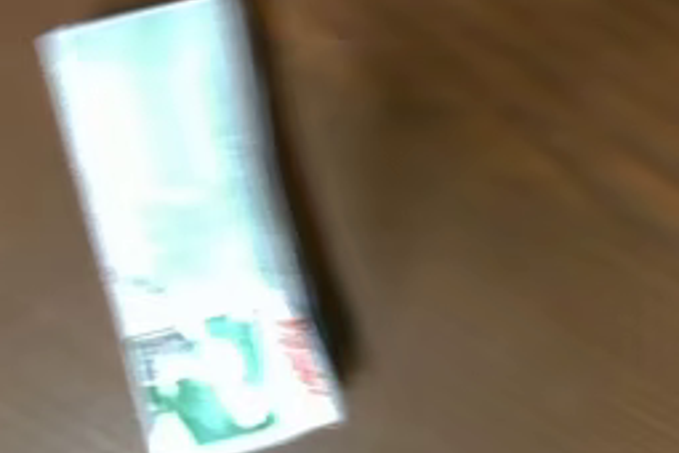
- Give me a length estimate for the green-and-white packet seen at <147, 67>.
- About 0.119 m, I think.
